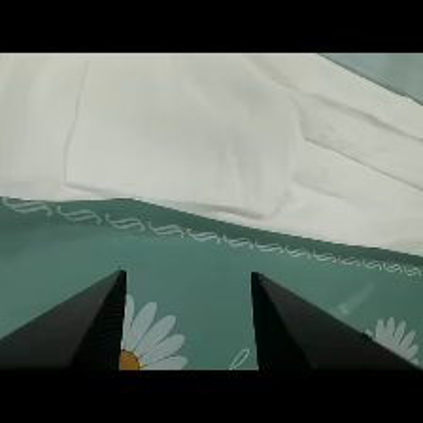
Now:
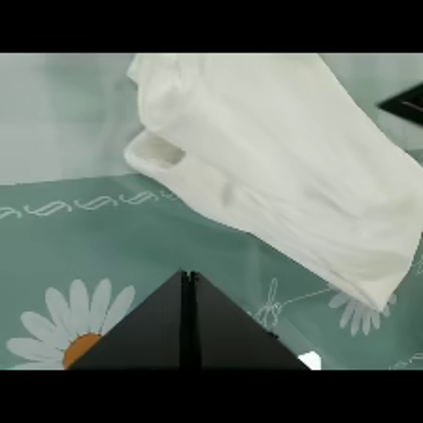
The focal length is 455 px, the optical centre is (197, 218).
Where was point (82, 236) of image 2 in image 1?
[144, 256]
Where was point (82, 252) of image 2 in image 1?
[140, 270]
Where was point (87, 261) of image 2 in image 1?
[142, 280]
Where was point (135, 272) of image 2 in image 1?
[180, 304]
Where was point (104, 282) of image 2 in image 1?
[151, 305]
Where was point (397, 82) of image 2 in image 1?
out of view
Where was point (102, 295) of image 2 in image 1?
[146, 317]
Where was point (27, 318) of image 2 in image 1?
hidden
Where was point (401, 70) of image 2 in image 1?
out of view
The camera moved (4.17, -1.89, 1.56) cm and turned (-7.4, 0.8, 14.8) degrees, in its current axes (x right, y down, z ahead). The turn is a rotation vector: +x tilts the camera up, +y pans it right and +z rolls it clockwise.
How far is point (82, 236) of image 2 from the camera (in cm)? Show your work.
Same point in image 1: (144, 256)
Lens distortion: small
Without the rotation = (144, 256) rotated by (7.4, -0.8, -14.8) degrees = (142, 211)
Disparity in x = 142 − 82 = 60 px
Pixels from centre = 142 − 197 = -55 px
Depth = (focal length × move right − pixels from centre × move ahead) ÷ disparity = (455 × 4.17 − (-55) × 1.56) ÷ 60 = (1897.35 − (-85.8)) ÷ 60 = 1983.15 ÷ 60 = 33.1 cm
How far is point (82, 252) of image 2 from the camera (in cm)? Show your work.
Same point in image 1: (140, 270)
Lens distortion: small
Without the rotation = (140, 270) rotated by (7.4, -0.8, -14.8) degrees = (142, 225)
Disparity in x = 142 − 82 = 60 px
Pixels from centre = 142 − 197 = -55 px
Depth = (focal length × move right − pixels from centre × move ahead) ÷ disparity = (455 × 4.17 − (-55) × 1.56) ÷ 60 = (1897.35 − (-85.8)) ÷ 60 = 1983.15 ÷ 60 = 33.1 cm
